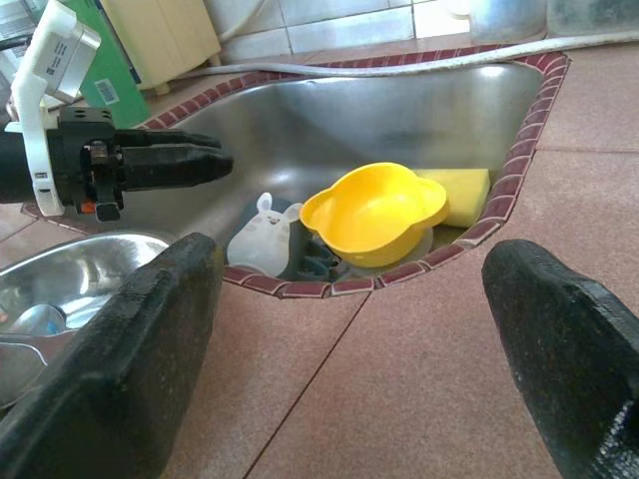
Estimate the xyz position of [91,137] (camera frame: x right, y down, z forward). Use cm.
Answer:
(-13.2, -5.6, 23.1)

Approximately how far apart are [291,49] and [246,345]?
1.760ft

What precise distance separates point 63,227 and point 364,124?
33.3cm

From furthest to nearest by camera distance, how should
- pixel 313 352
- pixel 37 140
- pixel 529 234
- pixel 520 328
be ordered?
pixel 37 140, pixel 529 234, pixel 313 352, pixel 520 328

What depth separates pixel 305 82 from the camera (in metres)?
0.497

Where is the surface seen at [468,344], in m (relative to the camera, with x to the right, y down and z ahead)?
(0.048, 0.036, 0.130)

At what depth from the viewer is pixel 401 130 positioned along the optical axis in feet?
1.513

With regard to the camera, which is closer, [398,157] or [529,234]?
[529,234]

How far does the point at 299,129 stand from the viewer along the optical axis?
1.778ft

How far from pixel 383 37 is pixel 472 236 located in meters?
0.413

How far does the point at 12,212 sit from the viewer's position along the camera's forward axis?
1.140ft

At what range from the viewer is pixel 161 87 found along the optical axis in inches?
21.95

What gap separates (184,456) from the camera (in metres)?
0.124

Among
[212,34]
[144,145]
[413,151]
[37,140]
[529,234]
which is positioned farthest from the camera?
[212,34]

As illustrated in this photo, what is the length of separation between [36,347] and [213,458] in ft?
0.319

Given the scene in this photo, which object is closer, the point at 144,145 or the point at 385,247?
the point at 144,145

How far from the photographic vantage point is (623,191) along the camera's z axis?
171mm

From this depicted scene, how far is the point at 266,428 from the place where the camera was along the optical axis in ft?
0.409

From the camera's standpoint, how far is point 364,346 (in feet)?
0.459

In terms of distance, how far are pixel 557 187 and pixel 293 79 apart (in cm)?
39.6

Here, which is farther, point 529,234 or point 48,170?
point 48,170

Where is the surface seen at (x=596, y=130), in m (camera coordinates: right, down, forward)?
(0.149, -0.056, 0.216)

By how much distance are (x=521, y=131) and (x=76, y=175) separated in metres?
0.264
